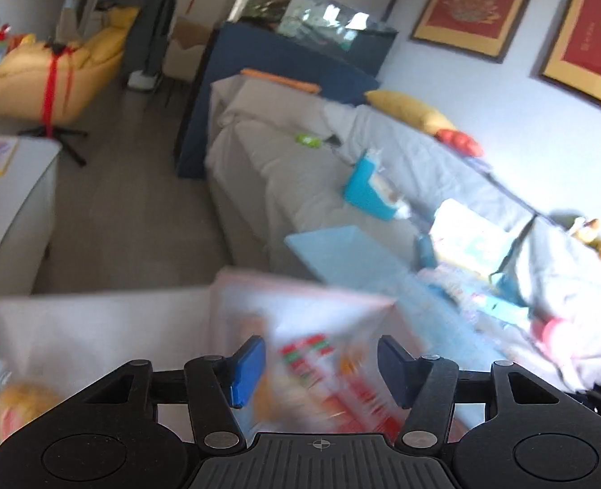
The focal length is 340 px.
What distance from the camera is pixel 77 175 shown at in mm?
1427

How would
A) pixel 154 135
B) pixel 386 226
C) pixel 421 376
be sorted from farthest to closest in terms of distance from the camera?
pixel 154 135, pixel 386 226, pixel 421 376

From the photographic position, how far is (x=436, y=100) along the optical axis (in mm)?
1506

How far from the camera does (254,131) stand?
4.461ft

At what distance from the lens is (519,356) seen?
601mm

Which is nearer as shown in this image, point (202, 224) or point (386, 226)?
point (386, 226)

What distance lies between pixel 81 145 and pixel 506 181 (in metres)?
2.300

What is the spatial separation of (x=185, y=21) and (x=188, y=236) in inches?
85.78

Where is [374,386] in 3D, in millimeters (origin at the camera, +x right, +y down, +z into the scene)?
(73, 142, 310)

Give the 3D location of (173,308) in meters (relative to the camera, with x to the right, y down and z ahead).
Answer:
(-0.128, 0.063, 0.315)

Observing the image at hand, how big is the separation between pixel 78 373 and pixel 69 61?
1.560 m

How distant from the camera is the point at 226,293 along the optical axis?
28.6 cm

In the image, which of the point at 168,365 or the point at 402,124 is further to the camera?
the point at 402,124

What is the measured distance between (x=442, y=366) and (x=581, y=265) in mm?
976

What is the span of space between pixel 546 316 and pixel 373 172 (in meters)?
0.657

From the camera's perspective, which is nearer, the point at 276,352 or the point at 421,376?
the point at 421,376

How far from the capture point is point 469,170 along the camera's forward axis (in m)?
1.086

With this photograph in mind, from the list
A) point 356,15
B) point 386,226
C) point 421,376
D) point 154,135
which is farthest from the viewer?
point 154,135

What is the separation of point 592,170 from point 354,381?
3.873 feet

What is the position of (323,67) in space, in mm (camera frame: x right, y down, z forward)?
(111, -966, 1655)

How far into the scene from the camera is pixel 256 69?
1.564 metres

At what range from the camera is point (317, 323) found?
34.6cm

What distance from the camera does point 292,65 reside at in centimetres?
160.4
